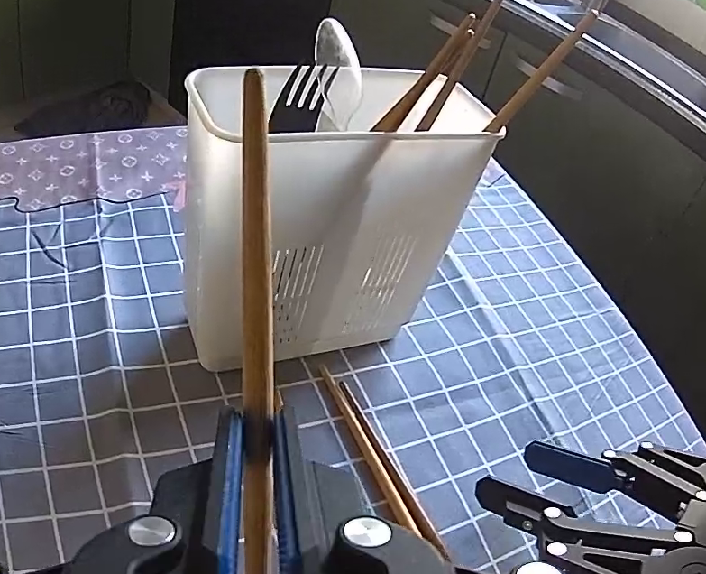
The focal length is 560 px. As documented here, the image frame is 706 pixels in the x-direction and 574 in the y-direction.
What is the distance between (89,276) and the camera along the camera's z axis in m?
0.330

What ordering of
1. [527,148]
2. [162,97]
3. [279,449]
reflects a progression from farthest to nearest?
[162,97] > [527,148] > [279,449]

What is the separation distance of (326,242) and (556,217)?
780 millimetres

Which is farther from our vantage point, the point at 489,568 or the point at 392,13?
the point at 392,13

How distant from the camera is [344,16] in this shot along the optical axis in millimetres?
1066

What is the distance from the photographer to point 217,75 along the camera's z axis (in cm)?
23.2

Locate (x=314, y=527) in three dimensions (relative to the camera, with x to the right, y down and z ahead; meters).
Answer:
(-0.005, 0.038, 0.082)

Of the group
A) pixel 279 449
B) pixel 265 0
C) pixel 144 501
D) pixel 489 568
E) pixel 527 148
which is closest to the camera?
pixel 279 449

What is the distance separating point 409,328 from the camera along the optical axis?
1.222ft

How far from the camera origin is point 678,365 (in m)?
0.847

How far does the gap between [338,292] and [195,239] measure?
0.265ft

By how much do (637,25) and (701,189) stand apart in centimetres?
64.3

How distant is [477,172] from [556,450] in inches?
5.98

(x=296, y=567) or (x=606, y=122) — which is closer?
(x=296, y=567)

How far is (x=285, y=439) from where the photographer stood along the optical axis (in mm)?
103

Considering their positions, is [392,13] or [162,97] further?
[162,97]

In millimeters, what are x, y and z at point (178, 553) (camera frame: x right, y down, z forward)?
(-24, 40, 72)

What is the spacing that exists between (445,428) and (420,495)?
49 mm

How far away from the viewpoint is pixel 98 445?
25.6cm

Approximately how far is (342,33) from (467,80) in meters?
0.767

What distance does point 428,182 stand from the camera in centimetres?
25.3

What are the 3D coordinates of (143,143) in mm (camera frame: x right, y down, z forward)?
(-179, -127, 446)

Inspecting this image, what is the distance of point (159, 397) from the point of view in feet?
0.939
